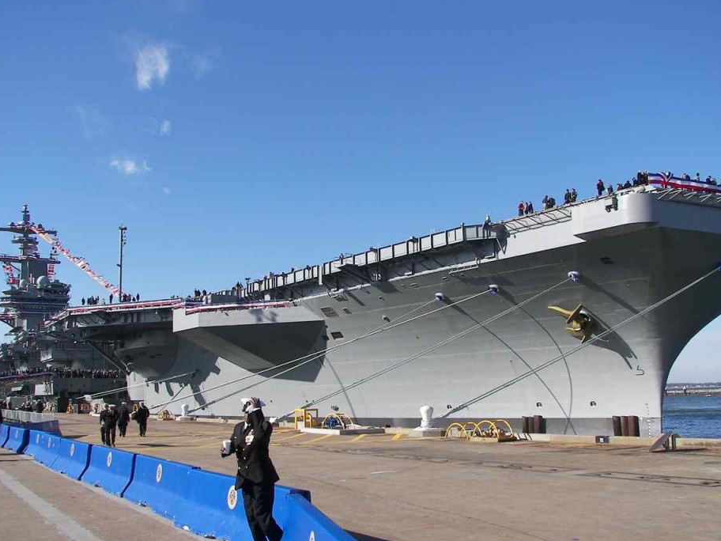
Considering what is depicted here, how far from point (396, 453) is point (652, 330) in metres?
6.83

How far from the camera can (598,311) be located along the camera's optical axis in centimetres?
1720

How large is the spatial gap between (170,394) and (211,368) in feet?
20.7

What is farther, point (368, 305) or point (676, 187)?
point (368, 305)

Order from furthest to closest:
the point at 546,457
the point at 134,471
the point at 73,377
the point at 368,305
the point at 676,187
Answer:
the point at 73,377, the point at 368,305, the point at 676,187, the point at 546,457, the point at 134,471

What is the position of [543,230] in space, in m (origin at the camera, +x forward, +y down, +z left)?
(16.88, -0.95, -4.38)

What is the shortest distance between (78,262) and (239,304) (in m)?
34.1

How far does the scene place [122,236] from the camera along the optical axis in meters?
57.7

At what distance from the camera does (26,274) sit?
64.3 meters

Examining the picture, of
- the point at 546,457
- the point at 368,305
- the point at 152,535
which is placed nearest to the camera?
the point at 152,535

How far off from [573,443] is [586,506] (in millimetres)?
8798

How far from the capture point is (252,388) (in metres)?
28.2

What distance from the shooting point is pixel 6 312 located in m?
65.0

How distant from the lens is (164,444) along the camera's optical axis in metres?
19.2

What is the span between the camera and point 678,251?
1574cm

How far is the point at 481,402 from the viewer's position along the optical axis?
64.8 feet

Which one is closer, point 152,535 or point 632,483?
point 152,535

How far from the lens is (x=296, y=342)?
25.4 meters

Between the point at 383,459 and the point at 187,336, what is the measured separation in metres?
15.3

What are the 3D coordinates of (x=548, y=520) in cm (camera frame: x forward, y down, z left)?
(701, 246, -185)

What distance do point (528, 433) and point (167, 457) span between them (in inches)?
343

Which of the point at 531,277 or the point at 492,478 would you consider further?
the point at 531,277

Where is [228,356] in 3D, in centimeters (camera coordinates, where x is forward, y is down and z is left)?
(2808, 338, 521)
